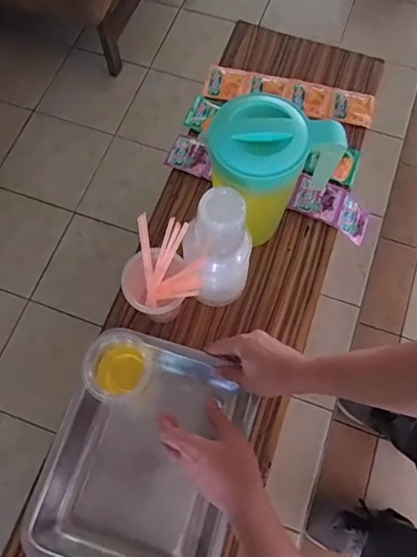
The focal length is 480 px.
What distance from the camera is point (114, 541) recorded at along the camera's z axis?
24.94 inches

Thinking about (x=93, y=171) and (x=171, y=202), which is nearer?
(x=171, y=202)

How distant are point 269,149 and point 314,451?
0.97 meters

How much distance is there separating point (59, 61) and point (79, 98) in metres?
0.18

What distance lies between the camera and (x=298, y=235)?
77.6cm

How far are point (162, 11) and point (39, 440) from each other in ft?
5.03

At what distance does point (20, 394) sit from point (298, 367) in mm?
981

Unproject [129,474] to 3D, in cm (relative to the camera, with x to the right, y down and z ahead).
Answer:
(-11.3, 27.8, 68.7)

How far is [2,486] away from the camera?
117.5 cm

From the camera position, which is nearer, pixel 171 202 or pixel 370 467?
pixel 171 202

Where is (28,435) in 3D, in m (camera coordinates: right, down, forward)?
(-0.460, 0.399, 1.229)

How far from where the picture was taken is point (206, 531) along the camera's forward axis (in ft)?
2.13

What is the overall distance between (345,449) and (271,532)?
0.88m

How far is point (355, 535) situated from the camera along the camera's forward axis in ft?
3.95

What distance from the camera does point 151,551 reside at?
24.62 inches

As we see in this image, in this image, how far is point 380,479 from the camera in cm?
124.9

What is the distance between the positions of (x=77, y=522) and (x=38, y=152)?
1.17 m

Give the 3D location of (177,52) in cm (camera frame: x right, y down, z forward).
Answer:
(-11.7, -85.0, 177.8)

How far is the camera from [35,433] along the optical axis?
123.5 centimetres

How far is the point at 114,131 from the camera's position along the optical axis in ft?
4.95

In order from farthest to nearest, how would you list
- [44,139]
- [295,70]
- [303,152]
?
[44,139] > [295,70] > [303,152]

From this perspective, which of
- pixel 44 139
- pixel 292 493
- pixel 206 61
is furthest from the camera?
pixel 206 61

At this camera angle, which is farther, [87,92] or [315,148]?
[87,92]
